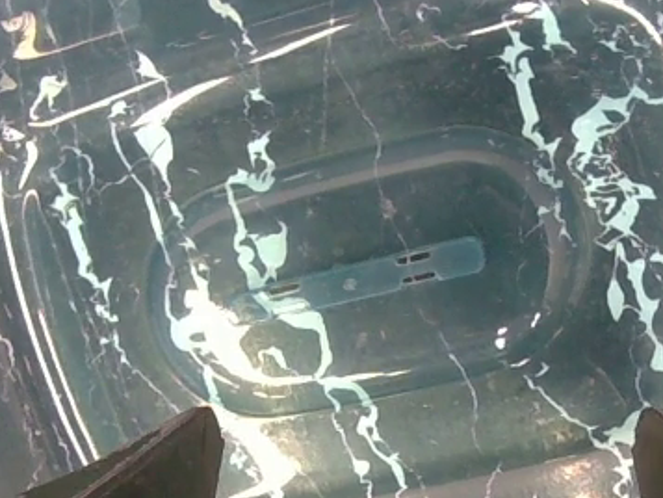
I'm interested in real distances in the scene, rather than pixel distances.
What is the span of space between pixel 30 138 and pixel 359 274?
0.144 meters

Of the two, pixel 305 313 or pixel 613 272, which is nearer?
pixel 613 272

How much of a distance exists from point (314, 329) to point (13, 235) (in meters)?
0.132

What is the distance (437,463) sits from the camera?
0.961 feet

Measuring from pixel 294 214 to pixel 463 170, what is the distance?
0.069 m

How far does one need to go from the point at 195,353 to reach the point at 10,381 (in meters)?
0.086

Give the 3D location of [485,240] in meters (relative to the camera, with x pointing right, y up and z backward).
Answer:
(0.060, 0.003, -0.280)

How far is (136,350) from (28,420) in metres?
0.062

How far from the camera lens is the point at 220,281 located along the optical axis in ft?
1.004

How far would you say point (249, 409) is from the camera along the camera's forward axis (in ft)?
1.013

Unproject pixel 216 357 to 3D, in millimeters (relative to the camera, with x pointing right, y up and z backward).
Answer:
(-48, -46, -310)

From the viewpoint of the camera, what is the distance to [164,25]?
0.988ft

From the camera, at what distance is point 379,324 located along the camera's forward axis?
292 mm

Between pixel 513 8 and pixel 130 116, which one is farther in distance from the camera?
pixel 130 116

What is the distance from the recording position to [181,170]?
0.305 m

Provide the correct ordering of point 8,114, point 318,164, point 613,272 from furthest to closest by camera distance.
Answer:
1. point 8,114
2. point 318,164
3. point 613,272

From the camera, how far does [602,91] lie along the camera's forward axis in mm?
266

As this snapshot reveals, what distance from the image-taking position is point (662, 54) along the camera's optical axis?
0.854 ft

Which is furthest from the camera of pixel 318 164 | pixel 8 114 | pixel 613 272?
pixel 8 114

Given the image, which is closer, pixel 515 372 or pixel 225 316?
pixel 515 372

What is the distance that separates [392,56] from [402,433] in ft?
0.489

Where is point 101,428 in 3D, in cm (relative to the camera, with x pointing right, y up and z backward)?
(-9.9, -7.8, -32.4)

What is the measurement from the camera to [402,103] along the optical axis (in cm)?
28.3
